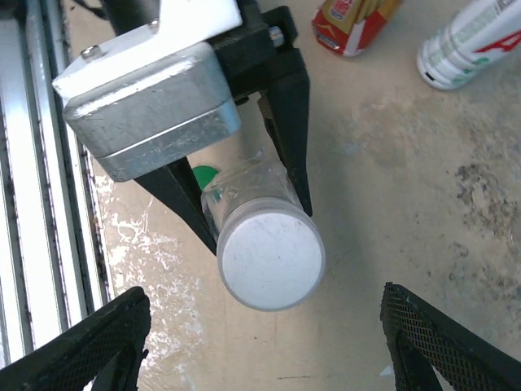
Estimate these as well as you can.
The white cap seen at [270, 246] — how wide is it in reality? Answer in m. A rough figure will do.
0.04
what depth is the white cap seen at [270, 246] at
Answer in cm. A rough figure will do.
11
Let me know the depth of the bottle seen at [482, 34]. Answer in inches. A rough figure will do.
11
